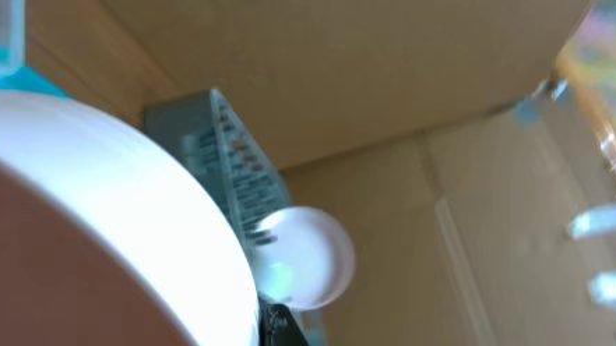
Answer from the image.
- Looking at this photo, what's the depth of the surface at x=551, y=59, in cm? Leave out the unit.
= 104.6
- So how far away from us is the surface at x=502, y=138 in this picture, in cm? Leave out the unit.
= 122.8
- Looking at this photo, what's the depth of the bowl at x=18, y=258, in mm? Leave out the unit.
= 107
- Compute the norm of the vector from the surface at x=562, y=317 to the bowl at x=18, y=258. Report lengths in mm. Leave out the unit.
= 1199
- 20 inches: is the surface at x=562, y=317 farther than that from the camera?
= Yes
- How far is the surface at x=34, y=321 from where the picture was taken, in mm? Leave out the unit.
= 112
